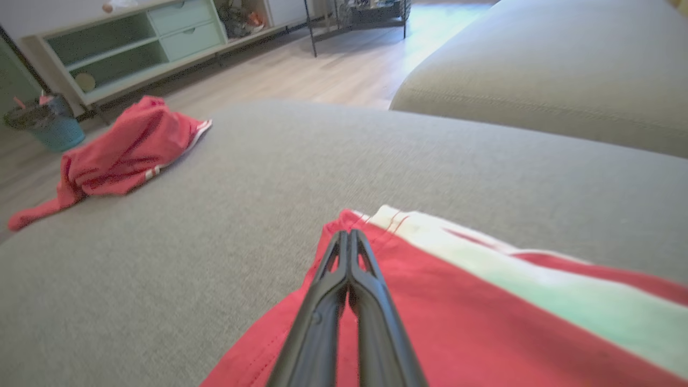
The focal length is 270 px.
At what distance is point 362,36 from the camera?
84.70 inches

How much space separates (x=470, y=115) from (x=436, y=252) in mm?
412

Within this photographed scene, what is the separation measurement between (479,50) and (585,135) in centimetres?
28.8

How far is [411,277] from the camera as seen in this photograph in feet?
0.425

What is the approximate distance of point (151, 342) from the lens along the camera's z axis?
0.532ft

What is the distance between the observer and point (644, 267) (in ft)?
0.476

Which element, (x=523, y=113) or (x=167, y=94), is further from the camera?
(x=167, y=94)

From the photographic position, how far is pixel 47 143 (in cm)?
129.7

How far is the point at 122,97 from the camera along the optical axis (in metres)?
1.821

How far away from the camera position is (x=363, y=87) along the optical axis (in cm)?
141.0

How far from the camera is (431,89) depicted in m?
0.506

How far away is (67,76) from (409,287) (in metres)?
1.926

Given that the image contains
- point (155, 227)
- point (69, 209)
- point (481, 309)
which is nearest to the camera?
point (481, 309)

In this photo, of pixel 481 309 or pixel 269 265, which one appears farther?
pixel 269 265

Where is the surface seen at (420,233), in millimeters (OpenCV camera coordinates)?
(41, 22, 145)

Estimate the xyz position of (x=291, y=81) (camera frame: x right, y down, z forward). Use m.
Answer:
(-0.322, -0.673, 1.619)

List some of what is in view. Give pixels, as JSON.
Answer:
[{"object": "white band", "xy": [511, 257]}]

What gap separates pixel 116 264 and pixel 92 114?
6.881ft
